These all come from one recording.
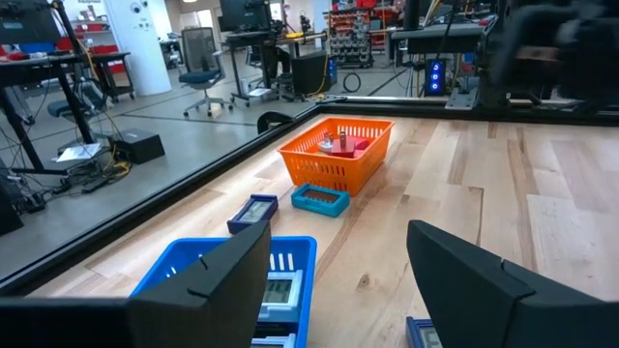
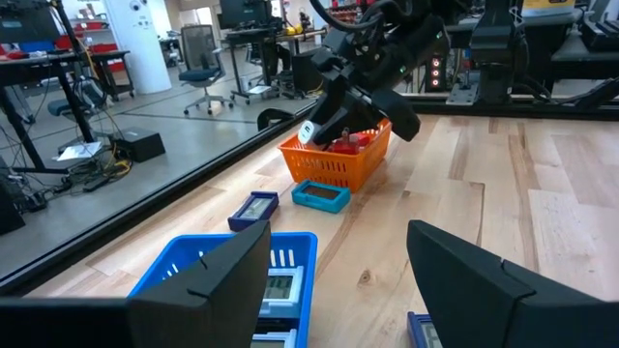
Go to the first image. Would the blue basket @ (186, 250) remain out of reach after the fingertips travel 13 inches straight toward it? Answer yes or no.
No
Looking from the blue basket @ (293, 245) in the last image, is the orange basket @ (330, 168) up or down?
up
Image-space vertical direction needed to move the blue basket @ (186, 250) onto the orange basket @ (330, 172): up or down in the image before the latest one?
up
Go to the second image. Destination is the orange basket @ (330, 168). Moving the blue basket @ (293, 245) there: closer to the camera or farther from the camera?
farther
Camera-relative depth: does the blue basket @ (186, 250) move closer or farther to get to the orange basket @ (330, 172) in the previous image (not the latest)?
farther
